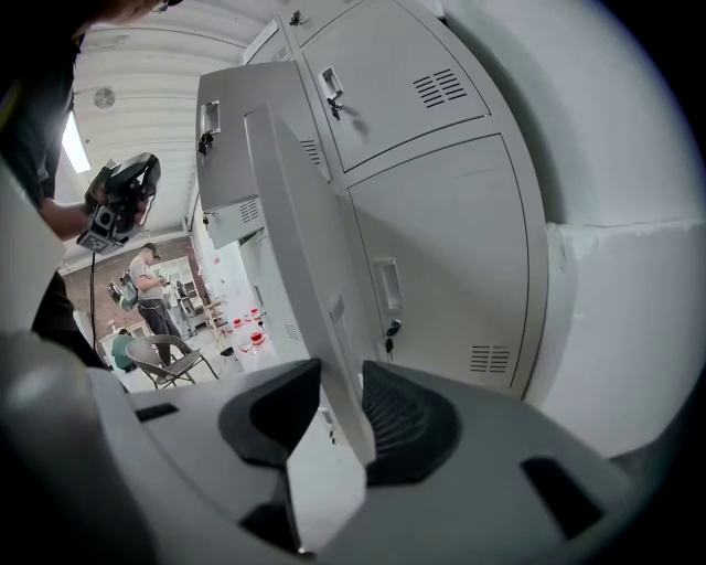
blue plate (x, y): not visible
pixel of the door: [289, 266]
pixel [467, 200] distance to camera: 7.7 in
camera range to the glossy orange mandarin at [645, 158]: not in the image
